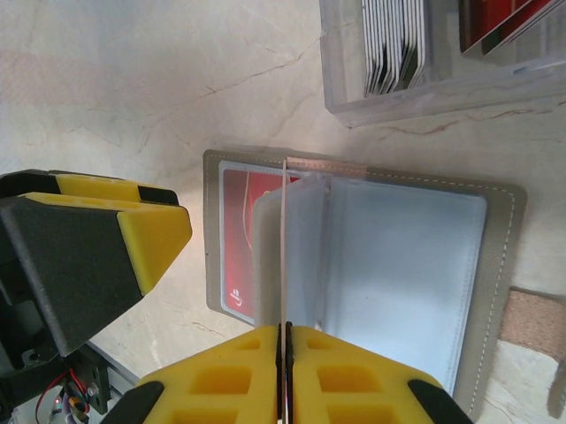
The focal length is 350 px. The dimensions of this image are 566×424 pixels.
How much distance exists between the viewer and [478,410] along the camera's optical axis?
0.478ft

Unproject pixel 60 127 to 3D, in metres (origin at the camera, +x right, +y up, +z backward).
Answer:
(-0.208, 0.082, -0.329)

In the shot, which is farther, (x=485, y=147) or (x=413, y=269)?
(x=413, y=269)

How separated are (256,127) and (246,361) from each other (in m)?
0.14

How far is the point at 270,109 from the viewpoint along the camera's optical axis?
18.0 centimetres

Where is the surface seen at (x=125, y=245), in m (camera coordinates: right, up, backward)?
(-0.058, -0.012, -0.131)

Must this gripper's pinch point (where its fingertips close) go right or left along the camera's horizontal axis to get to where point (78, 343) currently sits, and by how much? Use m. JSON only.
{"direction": "left", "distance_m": 0.077}

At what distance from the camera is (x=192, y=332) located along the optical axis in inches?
10.31

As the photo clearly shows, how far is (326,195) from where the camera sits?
6.39 inches

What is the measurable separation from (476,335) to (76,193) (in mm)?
200

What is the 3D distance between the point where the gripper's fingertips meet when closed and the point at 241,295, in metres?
0.12

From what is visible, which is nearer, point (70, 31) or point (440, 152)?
point (440, 152)

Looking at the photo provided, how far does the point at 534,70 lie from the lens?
0.11 metres

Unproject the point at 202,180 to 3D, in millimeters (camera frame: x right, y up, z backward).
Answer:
(-48, 21, -222)

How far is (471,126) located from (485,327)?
3.09 inches

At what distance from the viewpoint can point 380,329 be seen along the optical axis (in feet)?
0.53

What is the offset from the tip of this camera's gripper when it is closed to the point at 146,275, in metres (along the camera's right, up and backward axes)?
(-0.054, 0.011, -0.044)

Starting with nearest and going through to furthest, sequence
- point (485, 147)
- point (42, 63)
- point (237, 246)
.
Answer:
point (485, 147)
point (237, 246)
point (42, 63)

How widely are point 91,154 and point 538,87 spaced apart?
31.3 cm

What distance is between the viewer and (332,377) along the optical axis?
0.07 meters

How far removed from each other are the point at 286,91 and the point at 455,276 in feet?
0.37

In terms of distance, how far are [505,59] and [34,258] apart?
0.570 ft

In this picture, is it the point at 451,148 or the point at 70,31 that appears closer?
the point at 451,148

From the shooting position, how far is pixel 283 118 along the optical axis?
0.18 metres

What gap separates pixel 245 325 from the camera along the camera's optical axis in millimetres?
224

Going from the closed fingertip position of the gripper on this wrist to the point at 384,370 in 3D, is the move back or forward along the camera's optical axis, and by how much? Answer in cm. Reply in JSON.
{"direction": "back", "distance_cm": 2.7}

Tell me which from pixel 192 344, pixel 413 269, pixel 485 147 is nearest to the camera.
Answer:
pixel 485 147
